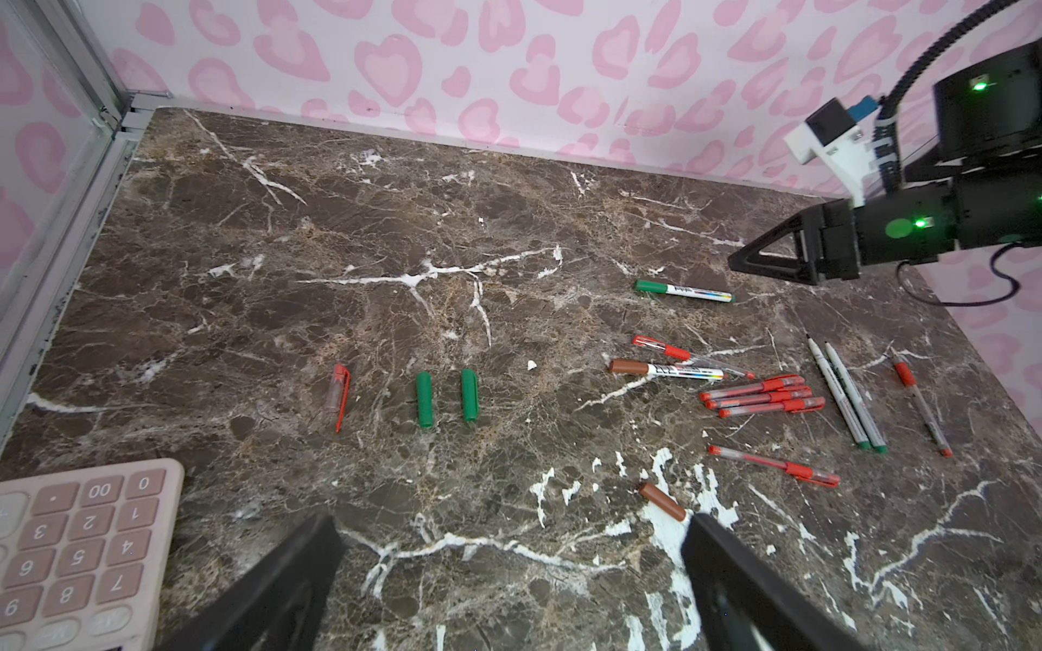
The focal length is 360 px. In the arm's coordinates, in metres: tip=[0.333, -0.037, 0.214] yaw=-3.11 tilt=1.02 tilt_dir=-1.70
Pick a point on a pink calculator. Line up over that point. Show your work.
Pink calculator: at (84, 541)
Where the gripper would land: (432, 549)
Error right in the image ≈ -0.200 m
Error up in the image ≈ 0.003 m
Image right, in the arm's axes = (cos(yaw), sin(yaw)) = (cos(-3.11), sin(-3.11)) = (-1.000, -0.032)
Image up, in the arm's axes = (-sin(yaw), cos(yaw)) = (0.032, -1.000)
Move = error right · image right + error up · image up = -0.200 · (-1.000, -0.032) + 0.003 · (0.032, -1.000) = (0.200, 0.003) m
New position = tip + move = (0.333, -0.037) + (0.200, 0.003) = (0.533, -0.034) m
Distance to move = √(0.200² + 0.003²) = 0.200 m
Lined up already (within 0.02 m)? 0.200 ≥ 0.02, so no
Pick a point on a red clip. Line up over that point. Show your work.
Red clip: at (340, 395)
Where the gripper would land: (432, 549)
Error right in the image ≈ -0.084 m
Error up in the image ≈ 0.101 m
Image right, in the arm's axes = (cos(yaw), sin(yaw)) = (cos(-3.11), sin(-3.11)) = (-1.000, -0.032)
Image up, in the arm's axes = (-sin(yaw), cos(yaw)) = (0.032, -1.000)
Move = error right · image right + error up · image up = -0.084 · (-1.000, -0.032) + 0.101 · (0.032, -1.000) = (0.087, -0.098) m
New position = tip + move = (0.333, -0.037) + (0.087, -0.098) = (0.420, -0.135) m
Distance to move = √(0.087² + (-0.098)²) = 0.131 m
Lined up already (within 0.02 m)? 0.131 ≥ 0.02, so no
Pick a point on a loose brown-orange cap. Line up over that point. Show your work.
Loose brown-orange cap: at (662, 500)
Where the gripper would land: (432, 549)
Error right in the image ≈ 0.194 m
Error up in the image ≈ 0.033 m
Image right, in the arm's axes = (cos(yaw), sin(yaw)) = (cos(-3.11), sin(-3.11)) = (-1.000, -0.032)
Image up, in the arm's axes = (-sin(yaw), cos(yaw)) = (0.032, -1.000)
Move = error right · image right + error up · image up = 0.194 · (-1.000, -0.032) + 0.033 · (0.032, -1.000) = (-0.193, -0.039) m
New position = tip + move = (0.333, -0.037) + (-0.193, -0.039) = (0.140, -0.076) m
Distance to move = √((-0.193)² + (-0.039)²) = 0.197 m
Lined up already (within 0.02 m)? 0.197 ≥ 0.02, so no
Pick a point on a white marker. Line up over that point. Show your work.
White marker: at (676, 370)
Where the gripper would land: (432, 549)
Error right in the image ≈ 0.239 m
Error up in the image ≈ 0.152 m
Image right, in the arm's axes = (cos(yaw), sin(yaw)) = (cos(-3.11), sin(-3.11)) = (-1.000, -0.032)
Image up, in the arm's axes = (-sin(yaw), cos(yaw)) = (0.032, -1.000)
Move = error right · image right + error up · image up = 0.239 · (-1.000, -0.032) + 0.152 · (0.032, -1.000) = (-0.234, -0.160) m
New position = tip + move = (0.333, -0.037) + (-0.234, -0.160) = (0.099, -0.197) m
Distance to move = √((-0.234)² + (-0.160)²) = 0.283 m
Lined up already (within 0.02 m)? 0.283 ≥ 0.02, so no
